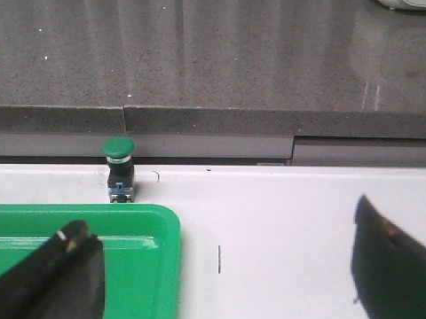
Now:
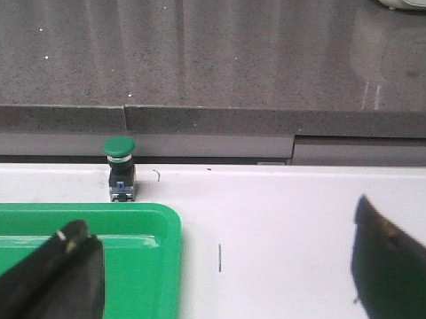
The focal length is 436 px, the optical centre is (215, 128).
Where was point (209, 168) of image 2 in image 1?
[208, 169]
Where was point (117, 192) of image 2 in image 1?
[116, 193]
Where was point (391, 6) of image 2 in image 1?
[391, 7]
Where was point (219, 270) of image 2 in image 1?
[219, 271]
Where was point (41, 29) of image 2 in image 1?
[40, 30]
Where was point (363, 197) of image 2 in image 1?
[363, 197]
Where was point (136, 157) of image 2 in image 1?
[135, 157]
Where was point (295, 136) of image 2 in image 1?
[295, 137]
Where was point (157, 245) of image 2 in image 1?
[156, 246]
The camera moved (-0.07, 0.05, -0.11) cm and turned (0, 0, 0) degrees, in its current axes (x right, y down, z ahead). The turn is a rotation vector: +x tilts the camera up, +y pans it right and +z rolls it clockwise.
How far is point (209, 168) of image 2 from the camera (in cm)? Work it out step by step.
Same point in image 1: (208, 169)
Lens distortion: small
Corrected for the turn = (208, 169) rotated by (0, 0, 0) degrees = (208, 169)
Parallax in x = 208 − 209 = -1 px, too small to triangulate
Estimated depth ≈ 60.9 cm
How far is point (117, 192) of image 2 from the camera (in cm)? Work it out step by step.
Same point in image 1: (116, 193)
Lens distortion: small
Corrected for the turn = (116, 193) rotated by (0, 0, 0) degrees = (116, 193)
Parallax in x = 116 − 117 = -1 px, too small to triangulate
Estimated depth ≈ 53.8 cm
